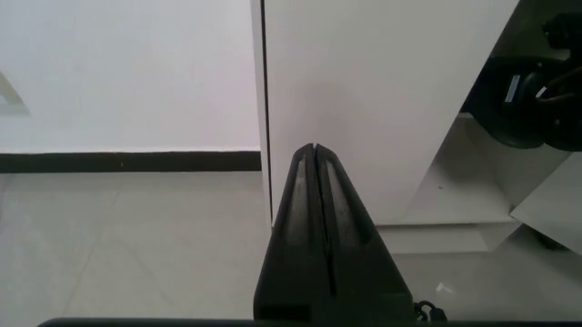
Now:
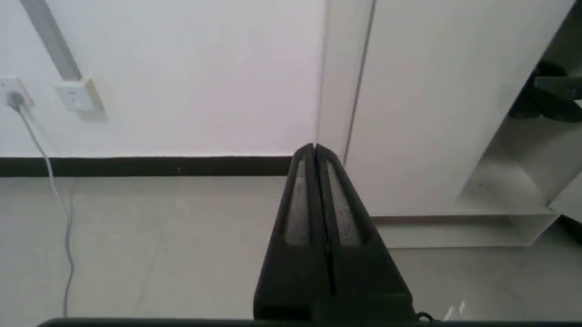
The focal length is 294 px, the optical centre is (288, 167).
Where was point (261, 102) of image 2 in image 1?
[197, 92]
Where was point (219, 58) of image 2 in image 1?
[139, 42]
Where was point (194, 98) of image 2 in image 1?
[120, 88]
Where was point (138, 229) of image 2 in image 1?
[70, 232]
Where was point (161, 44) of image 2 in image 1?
[67, 26]
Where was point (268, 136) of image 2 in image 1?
[213, 130]
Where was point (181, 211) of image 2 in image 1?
[118, 212]
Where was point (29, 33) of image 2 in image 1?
out of view
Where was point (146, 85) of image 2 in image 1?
[63, 74]
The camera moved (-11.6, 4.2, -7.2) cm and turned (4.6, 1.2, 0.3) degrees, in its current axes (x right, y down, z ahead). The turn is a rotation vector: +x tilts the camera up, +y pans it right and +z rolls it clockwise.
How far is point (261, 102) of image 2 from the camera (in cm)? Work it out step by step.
In image 1: (197, 92)
Lens distortion: small
With the camera's turn undone = (197, 92) rotated by (-4.6, -1.2, -0.3) degrees = (191, 117)
Shift in x = 191 - 261 = -70 px
Pixels from centre = 191 - 288 = -97 px
Depth = (focal length * move right - pixels from centre * move ahead) / shift = (294 * (-11.6) - (-97) * (-7.2)) / (-70) = (-3410.4 - 698.4) / (-70) = -4108.8 / (-70) = 58.7 cm
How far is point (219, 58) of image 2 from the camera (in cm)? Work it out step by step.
In image 1: (139, 42)
Lens distortion: small
With the camera's turn undone = (139, 42) rotated by (-4.6, -1.2, -0.3) degrees = (135, 69)
Shift in x = 135 - 219 = -84 px
Pixels from centre = 135 - 288 = -153 px
Depth = (focal length * move right - pixels from centre * move ahead) / shift = (294 * (-11.6) - (-153) * (-7.2)) / (-84) = (-3410.4 - 1101.6) / (-84) = -4512 / (-84) = 53.7 cm
